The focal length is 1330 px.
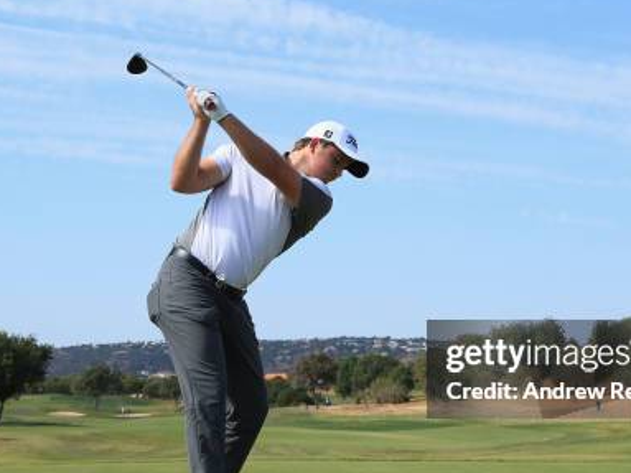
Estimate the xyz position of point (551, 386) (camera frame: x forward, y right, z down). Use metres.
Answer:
(63.97, 11.42, 7.27)

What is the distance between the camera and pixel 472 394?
68.8 m

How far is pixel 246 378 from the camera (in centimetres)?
780

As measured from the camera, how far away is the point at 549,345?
5797 centimetres

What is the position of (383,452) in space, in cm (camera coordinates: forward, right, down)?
(4782, 244, 781)

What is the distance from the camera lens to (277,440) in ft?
188

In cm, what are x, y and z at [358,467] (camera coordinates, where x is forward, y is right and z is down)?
(2280, 74, 398)

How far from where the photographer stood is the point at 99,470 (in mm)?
20998

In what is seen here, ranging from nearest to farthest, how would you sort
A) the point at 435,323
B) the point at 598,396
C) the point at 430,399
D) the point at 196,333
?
1. the point at 196,333
2. the point at 435,323
3. the point at 598,396
4. the point at 430,399

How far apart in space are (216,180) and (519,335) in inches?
2053

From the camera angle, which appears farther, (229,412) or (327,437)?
(327,437)

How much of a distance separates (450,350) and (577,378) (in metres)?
6.84

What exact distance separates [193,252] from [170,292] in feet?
0.85

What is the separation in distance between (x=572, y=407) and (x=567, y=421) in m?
2.75

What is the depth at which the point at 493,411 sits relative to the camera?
217ft

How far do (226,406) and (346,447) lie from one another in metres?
45.1

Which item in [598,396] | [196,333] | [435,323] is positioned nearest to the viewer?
[196,333]

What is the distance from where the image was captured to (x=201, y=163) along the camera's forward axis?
23.1ft

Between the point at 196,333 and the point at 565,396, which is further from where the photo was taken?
the point at 565,396

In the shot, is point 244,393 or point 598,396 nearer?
point 244,393

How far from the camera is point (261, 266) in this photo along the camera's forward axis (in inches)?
292

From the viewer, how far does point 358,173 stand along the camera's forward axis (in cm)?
761

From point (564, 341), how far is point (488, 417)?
913 inches
